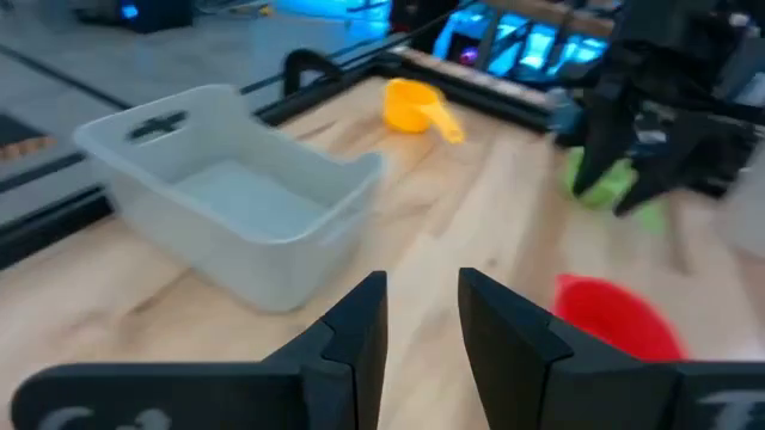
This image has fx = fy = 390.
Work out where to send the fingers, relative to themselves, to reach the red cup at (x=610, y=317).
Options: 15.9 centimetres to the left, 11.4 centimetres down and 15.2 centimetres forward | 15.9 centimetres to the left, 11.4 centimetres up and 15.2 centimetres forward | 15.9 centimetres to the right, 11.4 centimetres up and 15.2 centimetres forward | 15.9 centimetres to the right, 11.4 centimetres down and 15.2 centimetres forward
15.9 centimetres to the right, 11.4 centimetres down and 15.2 centimetres forward
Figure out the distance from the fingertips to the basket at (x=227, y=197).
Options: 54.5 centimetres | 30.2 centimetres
30.2 centimetres
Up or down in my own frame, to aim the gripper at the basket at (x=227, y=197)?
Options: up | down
down
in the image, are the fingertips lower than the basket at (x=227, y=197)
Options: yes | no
yes
